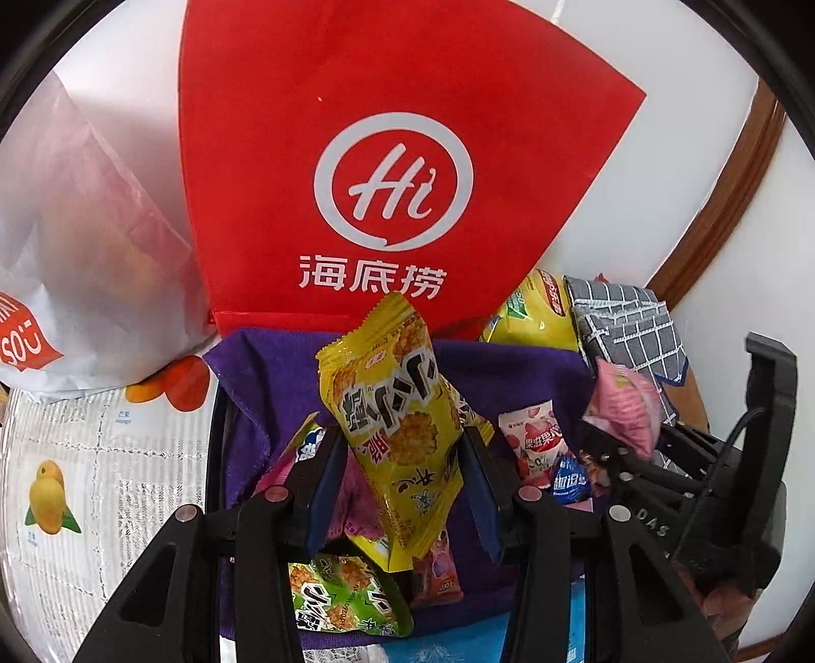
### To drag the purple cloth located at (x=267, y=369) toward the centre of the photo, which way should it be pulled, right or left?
right

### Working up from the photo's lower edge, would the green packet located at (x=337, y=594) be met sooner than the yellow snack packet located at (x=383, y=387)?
yes

